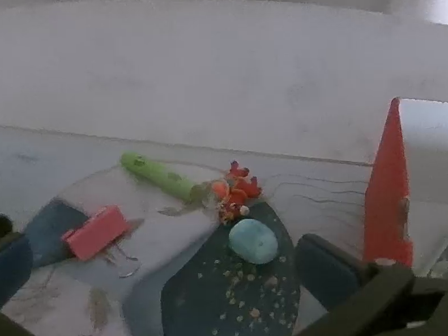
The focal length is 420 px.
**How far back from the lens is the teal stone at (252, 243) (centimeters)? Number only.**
27.0

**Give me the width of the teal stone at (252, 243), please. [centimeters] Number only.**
3.6

